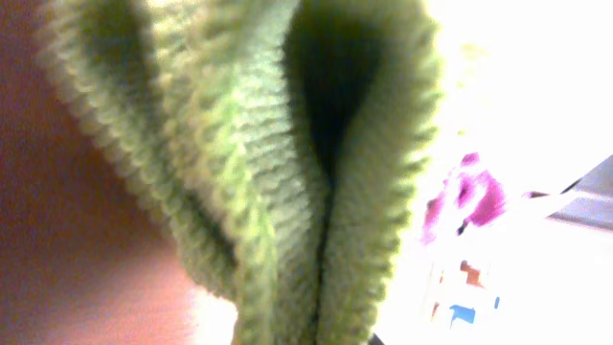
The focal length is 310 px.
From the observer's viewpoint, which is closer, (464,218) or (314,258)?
(314,258)

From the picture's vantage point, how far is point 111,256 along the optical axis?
0.304 feet

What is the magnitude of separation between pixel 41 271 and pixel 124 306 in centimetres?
2.8

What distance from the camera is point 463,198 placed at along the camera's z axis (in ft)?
1.558

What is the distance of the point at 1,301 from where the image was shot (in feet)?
0.248

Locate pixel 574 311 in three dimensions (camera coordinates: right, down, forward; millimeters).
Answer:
(1537, 808, 1788)

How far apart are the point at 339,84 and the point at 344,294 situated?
62mm

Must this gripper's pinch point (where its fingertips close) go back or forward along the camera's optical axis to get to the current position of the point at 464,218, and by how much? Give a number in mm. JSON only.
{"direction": "forward", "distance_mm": 401}

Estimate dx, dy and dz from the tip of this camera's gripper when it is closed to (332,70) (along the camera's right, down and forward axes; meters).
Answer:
(0.008, -0.065, 0.000)

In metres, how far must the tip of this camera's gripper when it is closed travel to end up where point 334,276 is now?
0.025

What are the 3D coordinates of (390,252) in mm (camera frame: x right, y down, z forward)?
(17, 17, 66)

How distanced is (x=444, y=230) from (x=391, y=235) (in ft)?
1.464

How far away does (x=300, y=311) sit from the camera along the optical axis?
7.0 centimetres

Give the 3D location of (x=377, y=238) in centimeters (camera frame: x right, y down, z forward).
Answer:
(1.5, 1.4, 6.8)

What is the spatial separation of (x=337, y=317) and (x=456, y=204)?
0.463 m

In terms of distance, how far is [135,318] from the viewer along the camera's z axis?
0.340ft

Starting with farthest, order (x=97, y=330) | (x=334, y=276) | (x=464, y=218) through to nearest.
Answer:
(x=464, y=218) > (x=97, y=330) > (x=334, y=276)

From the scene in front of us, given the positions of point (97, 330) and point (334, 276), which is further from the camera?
point (97, 330)

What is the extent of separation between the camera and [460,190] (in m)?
0.463

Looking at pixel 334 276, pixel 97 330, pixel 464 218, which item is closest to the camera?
pixel 334 276

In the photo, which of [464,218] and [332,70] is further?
[464,218]

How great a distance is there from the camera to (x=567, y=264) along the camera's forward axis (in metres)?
1.978

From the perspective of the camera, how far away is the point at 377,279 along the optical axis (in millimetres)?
66

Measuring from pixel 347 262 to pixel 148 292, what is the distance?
7.5 cm

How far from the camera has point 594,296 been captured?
5.959ft
